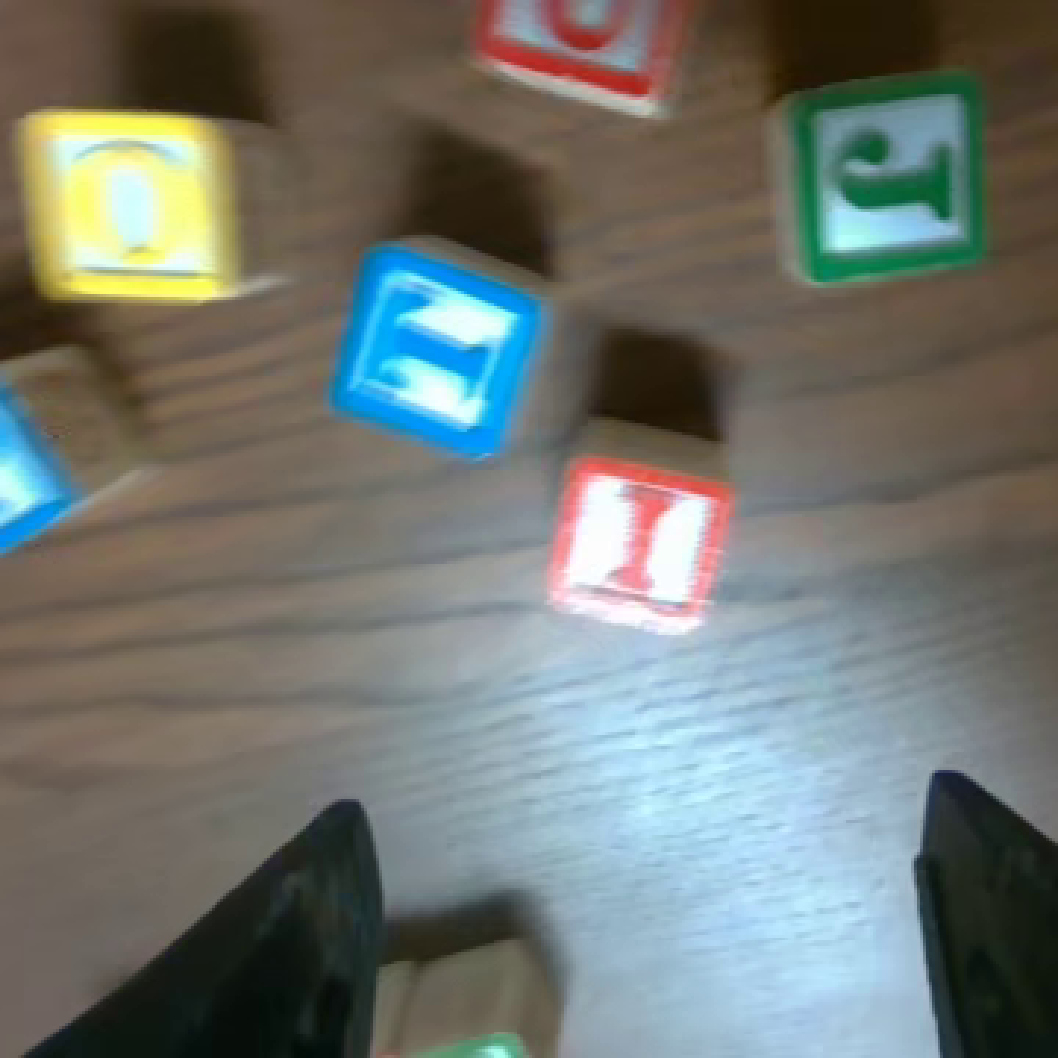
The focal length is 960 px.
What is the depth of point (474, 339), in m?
0.163
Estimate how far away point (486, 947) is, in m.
0.244
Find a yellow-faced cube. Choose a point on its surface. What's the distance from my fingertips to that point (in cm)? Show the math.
Where the fingertips would meet: at (624, 874), depth ≈ 9.5 cm
Yellow-faced cube: at (148, 186), depth ≈ 15.7 cm
Ahead = object depth − fingertip depth = 15.7 − 9.5 = 6.2 cm
Right of the fingertips ≈ -7.9 cm
Down from the fingertips ≈ -9.1 cm
Straight-line distance = √(ahead² + right² + down²) = √(6.2² + (-7.9)² + (-9.1)²) = 13.6 cm
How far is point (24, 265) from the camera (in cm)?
19.2
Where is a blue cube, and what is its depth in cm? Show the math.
Pixel: (448, 324)
Opposite edges: (406, 434), (469, 253)
Span in pixels = √((469 − 406)² + (434 − 253)²) = 192 px
Physical span ≈ 3.3 cm
Distance = focal length × physical span / span in pixels = 960 × 3.3 / 192 = 16.5 cm
